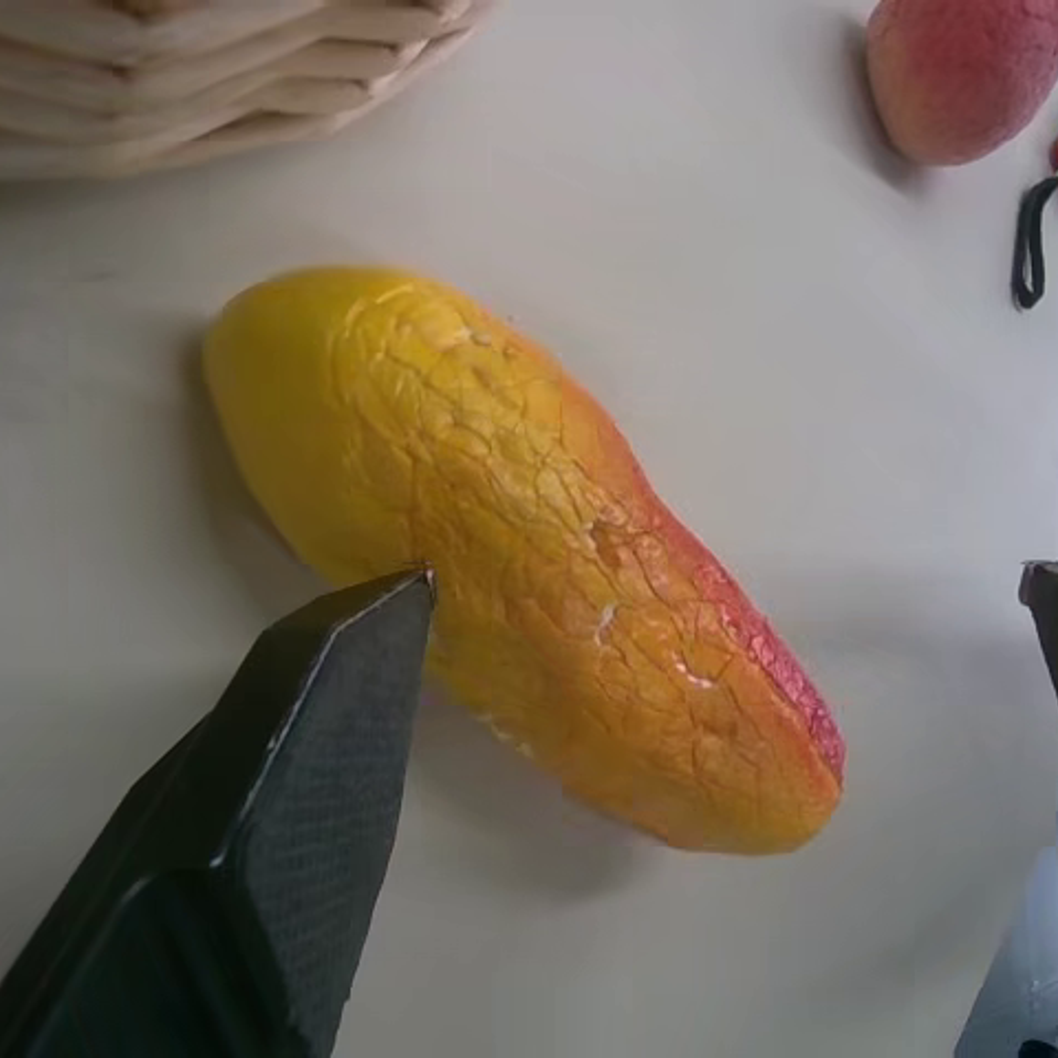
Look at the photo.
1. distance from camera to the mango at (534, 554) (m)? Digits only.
0.108
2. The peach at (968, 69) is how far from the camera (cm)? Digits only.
25.4
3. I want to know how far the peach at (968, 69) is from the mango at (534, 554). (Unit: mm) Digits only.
231
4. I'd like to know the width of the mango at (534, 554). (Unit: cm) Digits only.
4.0
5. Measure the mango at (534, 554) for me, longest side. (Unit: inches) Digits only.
4.4
